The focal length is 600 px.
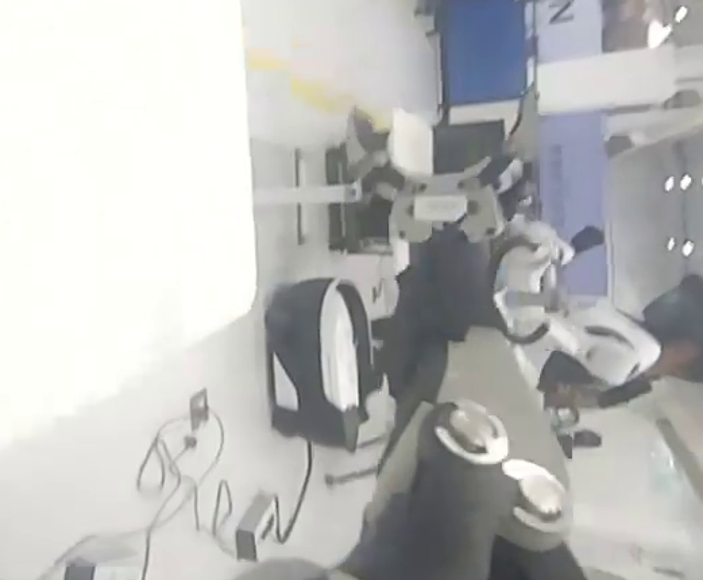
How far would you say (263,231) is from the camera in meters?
2.611

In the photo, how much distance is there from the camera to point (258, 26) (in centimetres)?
254.2

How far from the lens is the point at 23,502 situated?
1.258m

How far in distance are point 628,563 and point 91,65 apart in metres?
6.872

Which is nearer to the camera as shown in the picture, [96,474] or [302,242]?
[96,474]

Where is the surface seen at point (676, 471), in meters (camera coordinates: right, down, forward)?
(2.486, 1.450, 6.689)

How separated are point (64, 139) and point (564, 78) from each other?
6461 millimetres

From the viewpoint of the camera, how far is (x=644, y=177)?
6821 millimetres

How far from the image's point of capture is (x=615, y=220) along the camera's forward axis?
22.568 ft

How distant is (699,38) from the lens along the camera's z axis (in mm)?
6432

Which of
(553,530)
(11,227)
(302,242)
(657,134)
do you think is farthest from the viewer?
(657,134)

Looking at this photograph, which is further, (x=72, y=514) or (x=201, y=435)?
(x=201, y=435)

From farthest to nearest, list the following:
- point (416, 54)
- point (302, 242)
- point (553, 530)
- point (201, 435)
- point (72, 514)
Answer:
point (416, 54) > point (302, 242) > point (201, 435) > point (72, 514) > point (553, 530)

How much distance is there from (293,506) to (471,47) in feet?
15.107

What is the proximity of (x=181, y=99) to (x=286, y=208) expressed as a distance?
2.203 meters

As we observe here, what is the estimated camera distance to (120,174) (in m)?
0.520

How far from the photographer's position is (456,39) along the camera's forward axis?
599.4 centimetres

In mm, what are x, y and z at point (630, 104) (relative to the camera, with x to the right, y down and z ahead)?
(2258, -1705, 6375)

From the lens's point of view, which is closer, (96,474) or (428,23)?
(96,474)

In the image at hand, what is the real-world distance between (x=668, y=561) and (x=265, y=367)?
4.994 meters

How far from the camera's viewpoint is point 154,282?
58.5cm

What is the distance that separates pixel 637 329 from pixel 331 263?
1390 millimetres

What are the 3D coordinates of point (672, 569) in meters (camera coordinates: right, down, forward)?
(2.314, 2.172, 6.438)
